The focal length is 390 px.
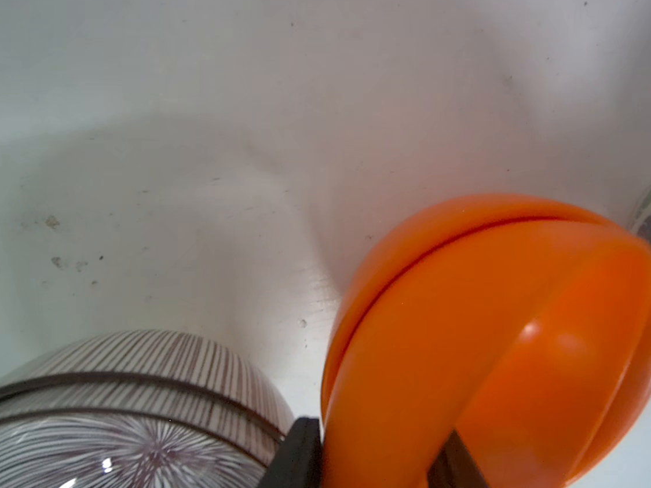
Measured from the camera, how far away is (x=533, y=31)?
0.126m

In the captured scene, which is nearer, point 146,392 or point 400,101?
point 146,392

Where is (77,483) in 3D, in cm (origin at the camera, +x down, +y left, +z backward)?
(7.7, 8.4, -15.4)

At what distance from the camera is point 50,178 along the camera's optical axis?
0.144 metres

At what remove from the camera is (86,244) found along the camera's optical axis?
154 mm

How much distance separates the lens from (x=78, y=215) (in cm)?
14.9

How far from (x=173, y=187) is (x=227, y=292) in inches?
1.72

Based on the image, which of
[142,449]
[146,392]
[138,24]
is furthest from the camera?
[142,449]

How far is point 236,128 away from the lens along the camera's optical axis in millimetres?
138

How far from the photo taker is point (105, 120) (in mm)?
136

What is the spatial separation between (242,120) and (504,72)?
95 millimetres

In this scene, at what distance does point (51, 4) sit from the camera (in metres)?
0.123

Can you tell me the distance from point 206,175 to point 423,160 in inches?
3.11

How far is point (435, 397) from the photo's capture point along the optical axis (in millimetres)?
67

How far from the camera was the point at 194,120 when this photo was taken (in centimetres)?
13.7

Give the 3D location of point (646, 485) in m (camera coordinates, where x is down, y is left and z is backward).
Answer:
(0.144, -0.205, -0.235)

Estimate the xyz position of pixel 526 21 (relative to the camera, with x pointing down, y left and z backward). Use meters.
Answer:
(-0.073, -0.071, -0.124)

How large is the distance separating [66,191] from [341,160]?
0.310 ft

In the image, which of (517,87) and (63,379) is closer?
(63,379)

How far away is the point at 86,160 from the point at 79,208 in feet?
0.055

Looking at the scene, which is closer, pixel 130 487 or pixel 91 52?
pixel 91 52

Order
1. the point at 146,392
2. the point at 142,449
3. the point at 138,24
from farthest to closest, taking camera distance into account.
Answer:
1. the point at 142,449
2. the point at 138,24
3. the point at 146,392

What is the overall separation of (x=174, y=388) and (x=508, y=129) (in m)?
0.134
